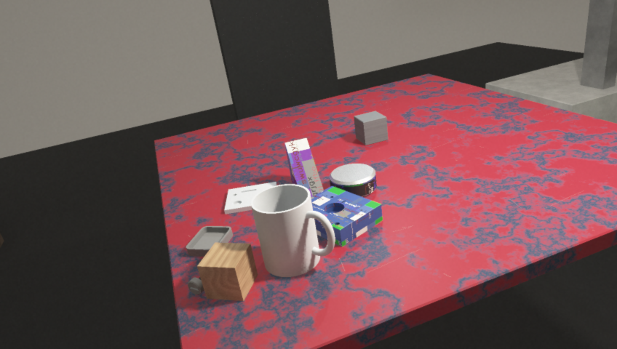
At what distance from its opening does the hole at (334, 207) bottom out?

0.6 in

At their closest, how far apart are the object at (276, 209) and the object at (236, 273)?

0.6 in

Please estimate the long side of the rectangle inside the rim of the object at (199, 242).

2.4 in

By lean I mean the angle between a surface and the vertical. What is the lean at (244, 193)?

89 deg

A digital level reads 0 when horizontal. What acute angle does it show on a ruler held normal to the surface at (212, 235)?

89 deg

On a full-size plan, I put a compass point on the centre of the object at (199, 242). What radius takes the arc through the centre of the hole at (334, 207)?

8.2 in

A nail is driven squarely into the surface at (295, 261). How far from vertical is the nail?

90 deg

